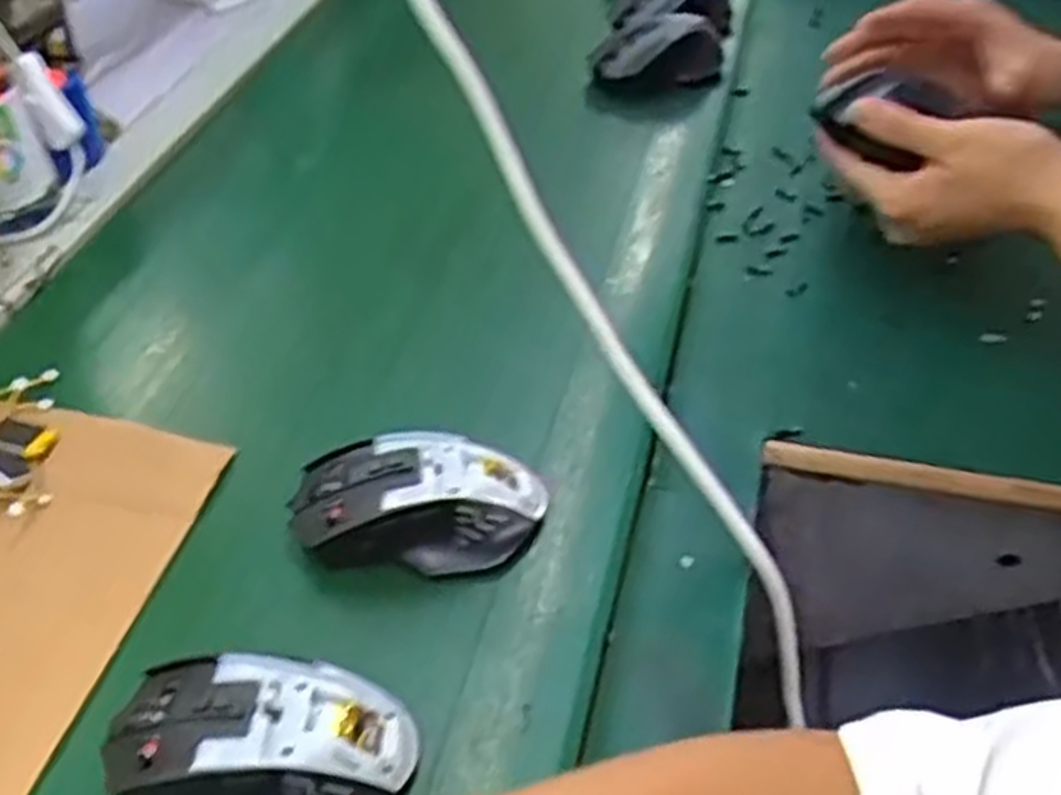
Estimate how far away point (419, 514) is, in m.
0.459
